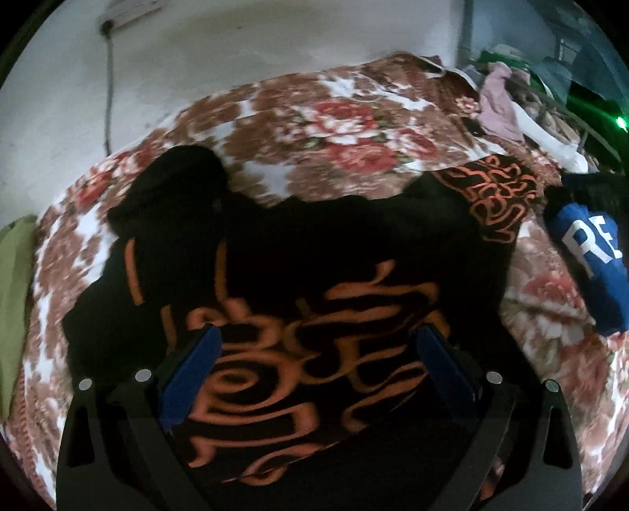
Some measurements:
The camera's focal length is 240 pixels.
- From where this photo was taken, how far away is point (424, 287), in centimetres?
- 23.2 centimetres
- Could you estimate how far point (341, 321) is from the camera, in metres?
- 0.218 metres
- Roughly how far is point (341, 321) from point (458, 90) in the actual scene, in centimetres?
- 89.8 centimetres
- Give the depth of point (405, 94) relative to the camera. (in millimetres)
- 580 millimetres
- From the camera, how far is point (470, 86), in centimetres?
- 58.2 centimetres
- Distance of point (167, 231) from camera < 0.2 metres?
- no
